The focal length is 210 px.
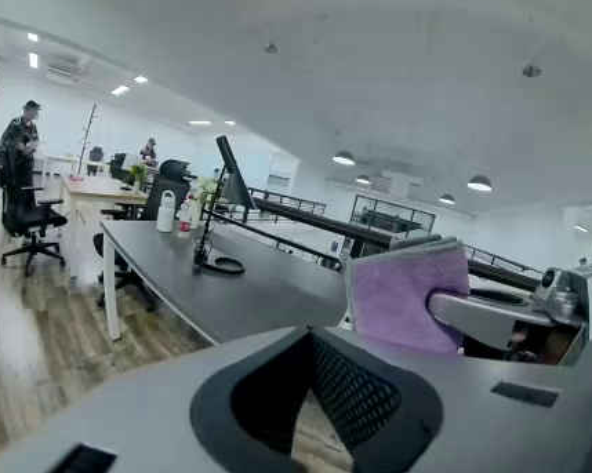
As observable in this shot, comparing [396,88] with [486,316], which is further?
[396,88]

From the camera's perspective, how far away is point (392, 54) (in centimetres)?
217.9

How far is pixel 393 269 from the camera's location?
181mm

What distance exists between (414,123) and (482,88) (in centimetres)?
155.6

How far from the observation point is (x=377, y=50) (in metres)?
2.205

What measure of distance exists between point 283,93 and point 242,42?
1.390 meters

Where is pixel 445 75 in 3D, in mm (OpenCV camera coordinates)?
(2184, -2385, 2107)

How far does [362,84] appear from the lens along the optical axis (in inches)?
119.05

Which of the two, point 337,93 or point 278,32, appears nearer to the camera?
point 278,32

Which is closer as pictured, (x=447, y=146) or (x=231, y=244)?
(x=231, y=244)

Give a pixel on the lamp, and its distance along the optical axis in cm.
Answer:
(200, 257), 81.9 cm

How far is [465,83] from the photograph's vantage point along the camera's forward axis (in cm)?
204.2

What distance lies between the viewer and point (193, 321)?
1.686 ft

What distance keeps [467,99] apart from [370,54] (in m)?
1.755

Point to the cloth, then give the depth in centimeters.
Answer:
(406, 295), 17.5 centimeters

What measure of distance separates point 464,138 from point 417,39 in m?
2.399

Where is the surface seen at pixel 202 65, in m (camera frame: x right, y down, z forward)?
(-1.384, -2.389, 2.285)

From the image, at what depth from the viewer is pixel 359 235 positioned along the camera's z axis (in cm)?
117.2

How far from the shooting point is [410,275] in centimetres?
17.4
